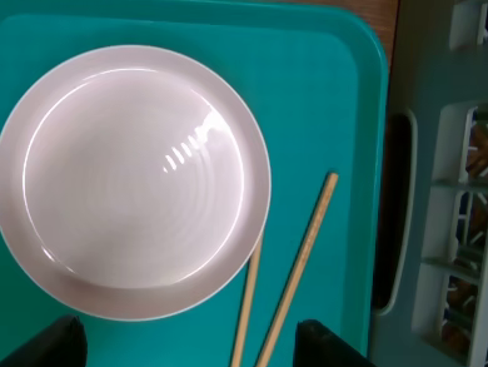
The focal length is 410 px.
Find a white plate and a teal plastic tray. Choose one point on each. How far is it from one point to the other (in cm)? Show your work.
White plate: at (133, 170), depth ≈ 28.8 cm
Teal plastic tray: at (297, 56), depth ≈ 29.9 cm
Offset in the image plane ≈ 14.6 cm
Depth offset = 29.9 - 28.8 = 1.1 cm
Total distance = sqrt(offset in the image plane^2 + depth offset^2) = sqrt(14.6^2 + 1.1^2) = 14.6 cm
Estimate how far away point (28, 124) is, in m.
0.27
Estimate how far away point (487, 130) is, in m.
0.25
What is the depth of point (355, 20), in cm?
28.6
